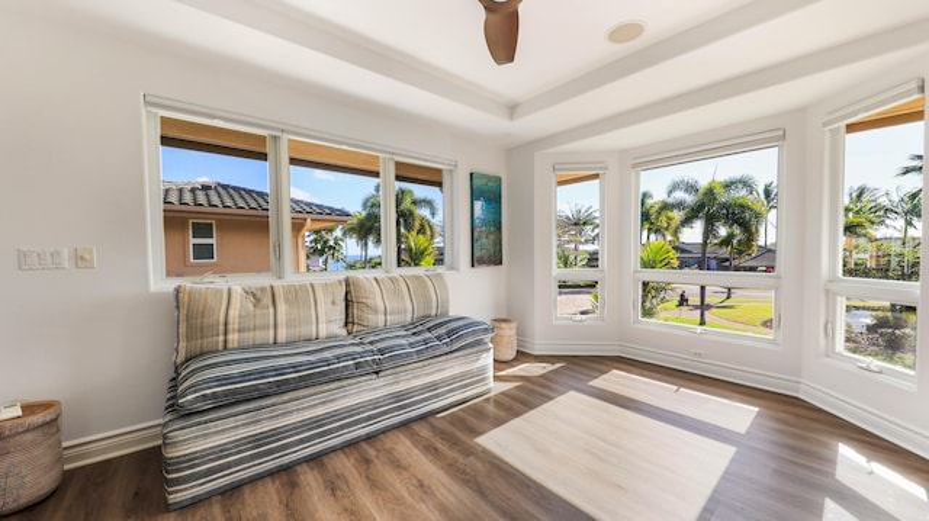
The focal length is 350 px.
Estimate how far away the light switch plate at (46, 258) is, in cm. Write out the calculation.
Edges: (17, 259), (69, 258)
Actual span ~ 28.1 cm
Span in the image = sqrt((69 - 17)**2 + (259 - 258)**2) = 52 px
Distance from the camera = focal length * actual span / span in the image = 350 * 28.1 / 52 = 189.1 cm
